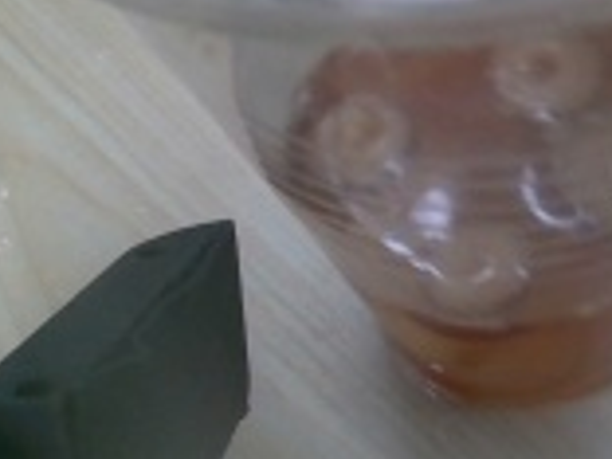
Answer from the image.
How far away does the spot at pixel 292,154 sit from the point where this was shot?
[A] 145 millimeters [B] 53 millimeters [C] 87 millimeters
A
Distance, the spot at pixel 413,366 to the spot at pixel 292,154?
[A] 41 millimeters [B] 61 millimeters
A
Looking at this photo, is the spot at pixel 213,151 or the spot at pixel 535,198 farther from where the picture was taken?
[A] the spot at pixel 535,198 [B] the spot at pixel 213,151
B
